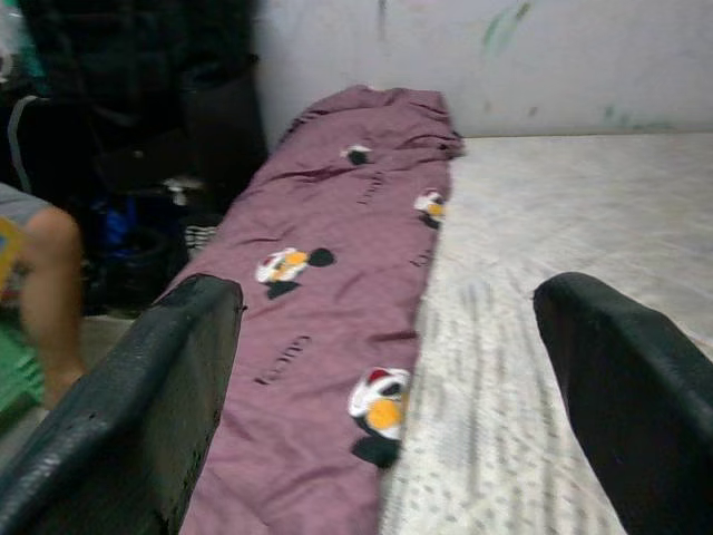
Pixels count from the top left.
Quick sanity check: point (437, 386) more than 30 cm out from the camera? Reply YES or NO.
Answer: YES.
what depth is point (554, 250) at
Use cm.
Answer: 77 cm.
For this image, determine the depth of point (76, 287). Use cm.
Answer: 99 cm.
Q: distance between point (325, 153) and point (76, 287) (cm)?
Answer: 64 cm.
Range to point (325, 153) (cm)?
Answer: 110 cm.
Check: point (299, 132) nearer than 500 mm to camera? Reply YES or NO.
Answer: NO.
